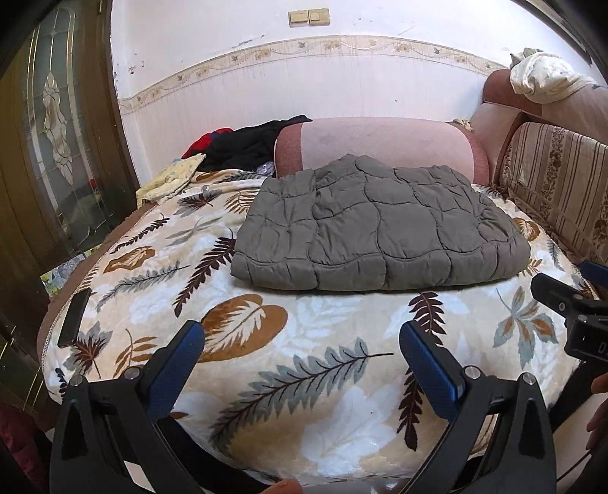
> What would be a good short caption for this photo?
Folded quilted item on a bed
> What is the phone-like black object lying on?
A leaf-patterned blanket
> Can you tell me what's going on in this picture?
Gripper jaws with blue pads reach toward a puffy grey quilted item folded on a leaf-patterned blanket, with cushions and a pile of clothes behind it.
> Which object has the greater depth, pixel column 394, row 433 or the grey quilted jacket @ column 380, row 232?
grey quilted jacket @ column 380, row 232
